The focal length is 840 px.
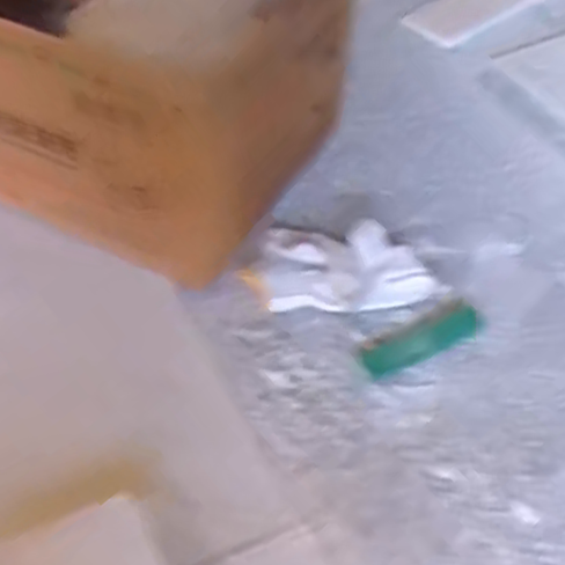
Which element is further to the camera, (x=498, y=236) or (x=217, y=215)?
(x=498, y=236)

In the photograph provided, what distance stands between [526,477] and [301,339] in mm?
205

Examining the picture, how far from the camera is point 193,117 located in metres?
0.597

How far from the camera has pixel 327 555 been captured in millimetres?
578

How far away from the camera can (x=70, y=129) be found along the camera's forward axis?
0.671 m

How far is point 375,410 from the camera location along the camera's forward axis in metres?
0.666

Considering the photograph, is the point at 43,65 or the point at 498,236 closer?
the point at 43,65

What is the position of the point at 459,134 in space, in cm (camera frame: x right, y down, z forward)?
(18.9, -15.8, 89.9)

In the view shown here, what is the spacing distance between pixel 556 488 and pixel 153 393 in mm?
308

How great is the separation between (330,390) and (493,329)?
6.18 inches

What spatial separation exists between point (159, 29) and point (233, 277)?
0.224 metres

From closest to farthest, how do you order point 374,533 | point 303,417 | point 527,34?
point 374,533
point 303,417
point 527,34

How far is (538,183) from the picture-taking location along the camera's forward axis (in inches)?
33.38

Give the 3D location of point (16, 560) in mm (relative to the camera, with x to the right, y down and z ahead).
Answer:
(-170, 178, 538)

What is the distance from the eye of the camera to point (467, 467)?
0.634m

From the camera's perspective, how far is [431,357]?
27.70 inches

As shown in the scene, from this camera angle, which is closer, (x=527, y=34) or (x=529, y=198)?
(x=529, y=198)

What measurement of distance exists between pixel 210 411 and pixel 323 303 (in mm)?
143

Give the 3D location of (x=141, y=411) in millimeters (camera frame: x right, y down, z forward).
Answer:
(-106, 97, 632)

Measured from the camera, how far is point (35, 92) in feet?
2.150

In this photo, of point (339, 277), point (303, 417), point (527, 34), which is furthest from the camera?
point (527, 34)

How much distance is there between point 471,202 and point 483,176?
40 millimetres

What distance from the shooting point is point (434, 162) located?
87.0cm
